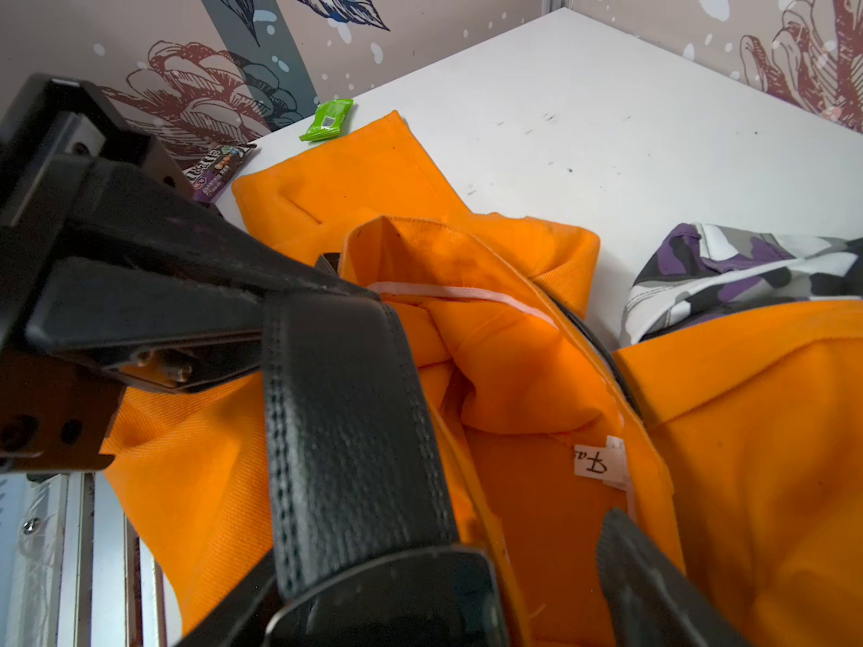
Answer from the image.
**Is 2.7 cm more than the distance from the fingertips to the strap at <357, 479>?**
no

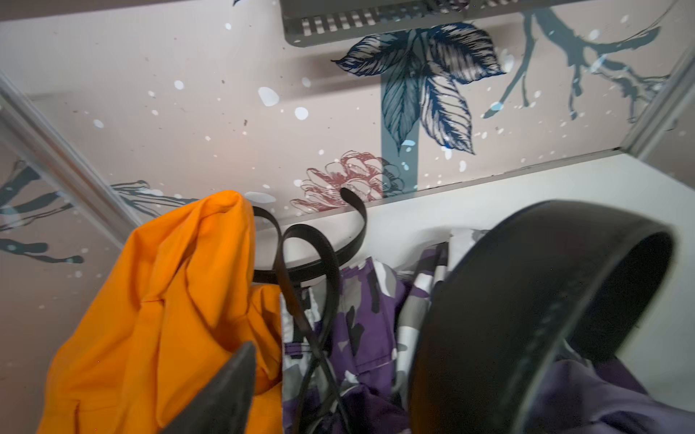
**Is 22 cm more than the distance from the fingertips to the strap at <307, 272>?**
no

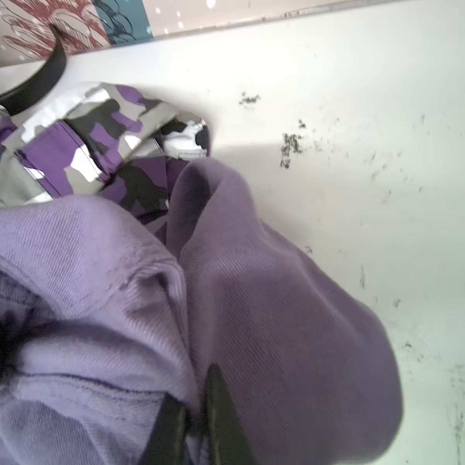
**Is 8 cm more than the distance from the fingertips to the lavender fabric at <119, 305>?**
yes

